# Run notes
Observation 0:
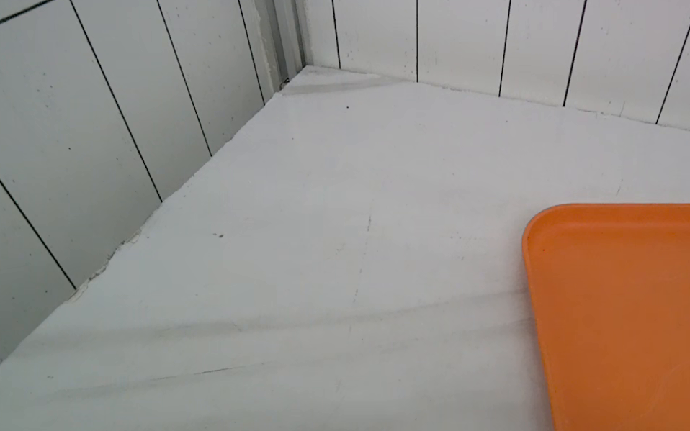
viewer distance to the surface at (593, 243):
0.274 metres
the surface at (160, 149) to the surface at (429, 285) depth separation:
0.168 metres
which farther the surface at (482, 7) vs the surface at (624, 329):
the surface at (482, 7)
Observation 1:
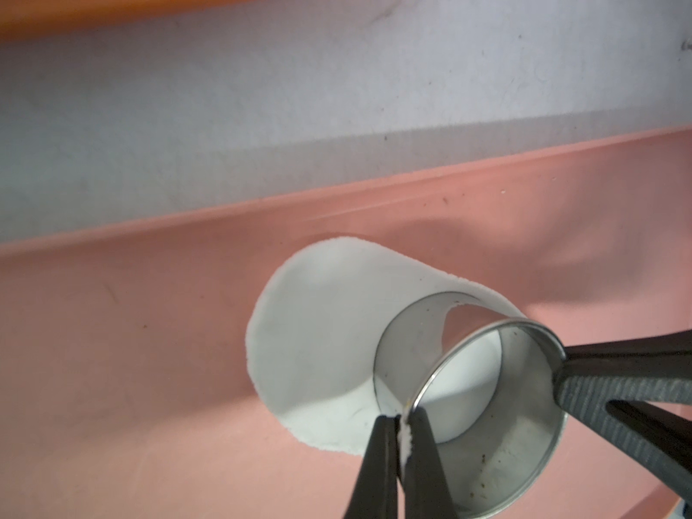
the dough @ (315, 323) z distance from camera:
0.103 metres
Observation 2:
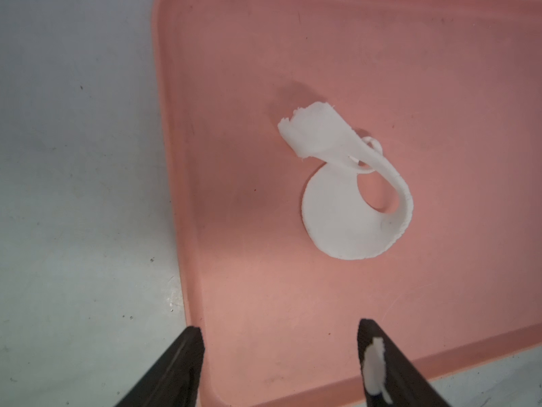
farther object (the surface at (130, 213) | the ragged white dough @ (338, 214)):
the ragged white dough @ (338, 214)
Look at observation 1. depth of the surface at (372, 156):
0.096 metres
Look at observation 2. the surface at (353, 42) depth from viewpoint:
0.148 metres
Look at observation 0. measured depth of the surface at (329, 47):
0.489 metres
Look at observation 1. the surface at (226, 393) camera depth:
0.101 metres
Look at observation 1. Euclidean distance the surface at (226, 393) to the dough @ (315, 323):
0.035 metres
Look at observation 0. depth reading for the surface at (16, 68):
0.329 metres
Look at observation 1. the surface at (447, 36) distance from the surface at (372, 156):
0.045 metres
